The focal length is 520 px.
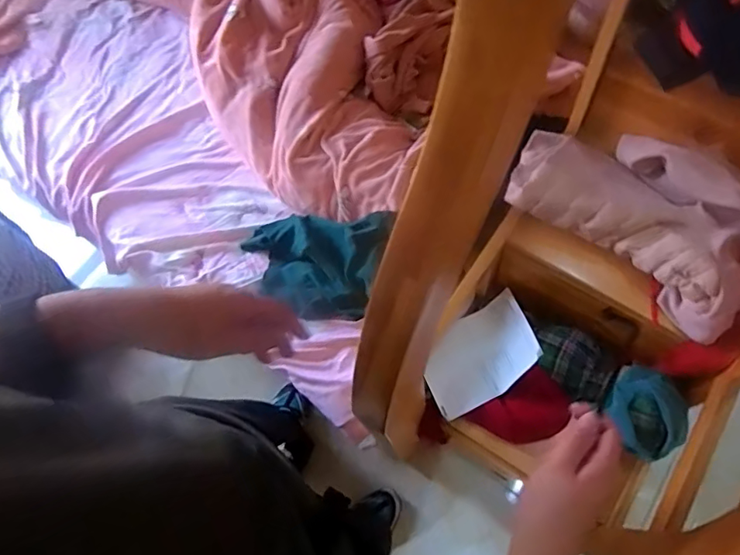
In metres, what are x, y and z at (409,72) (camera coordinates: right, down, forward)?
(0.099, -0.504, 1.288)

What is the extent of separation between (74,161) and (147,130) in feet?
0.639

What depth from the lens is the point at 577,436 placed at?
0.459m

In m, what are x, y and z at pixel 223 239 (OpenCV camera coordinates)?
(-0.357, -0.092, 1.333)

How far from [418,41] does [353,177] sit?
396 millimetres

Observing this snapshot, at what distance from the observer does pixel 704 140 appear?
36.96 inches

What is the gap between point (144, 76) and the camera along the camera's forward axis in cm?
156.9

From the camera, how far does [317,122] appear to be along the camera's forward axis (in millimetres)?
1239

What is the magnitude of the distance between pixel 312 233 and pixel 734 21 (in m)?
0.892

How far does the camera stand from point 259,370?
153.3 cm

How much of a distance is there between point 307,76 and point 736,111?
2.963 feet

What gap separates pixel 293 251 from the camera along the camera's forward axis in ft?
4.118

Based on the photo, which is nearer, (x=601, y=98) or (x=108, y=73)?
(x=601, y=98)

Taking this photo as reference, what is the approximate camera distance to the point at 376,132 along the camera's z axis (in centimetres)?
121.9

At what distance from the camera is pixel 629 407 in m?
1.024

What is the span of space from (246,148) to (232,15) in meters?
0.340

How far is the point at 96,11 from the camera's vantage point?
1.655m

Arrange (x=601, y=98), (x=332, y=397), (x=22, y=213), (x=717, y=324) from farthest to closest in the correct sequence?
(x=22, y=213)
(x=332, y=397)
(x=601, y=98)
(x=717, y=324)

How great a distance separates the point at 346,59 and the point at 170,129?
0.530m

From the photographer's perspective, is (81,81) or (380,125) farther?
(81,81)

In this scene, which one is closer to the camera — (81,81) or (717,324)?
(717,324)

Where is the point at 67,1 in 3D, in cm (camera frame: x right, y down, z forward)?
(-89.5, -82.2, 165.6)

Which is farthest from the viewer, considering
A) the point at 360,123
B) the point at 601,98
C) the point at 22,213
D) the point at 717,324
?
the point at 22,213
